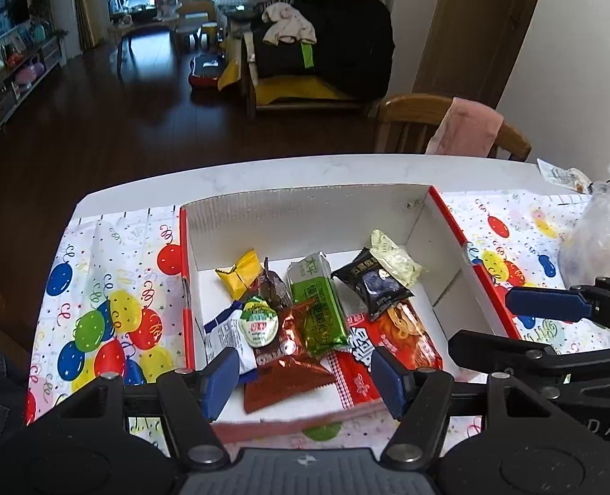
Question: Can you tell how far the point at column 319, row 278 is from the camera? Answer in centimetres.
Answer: 36.1 centimetres

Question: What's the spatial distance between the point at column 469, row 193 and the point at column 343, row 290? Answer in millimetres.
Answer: 329 millimetres

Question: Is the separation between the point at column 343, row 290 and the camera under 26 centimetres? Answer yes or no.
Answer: No

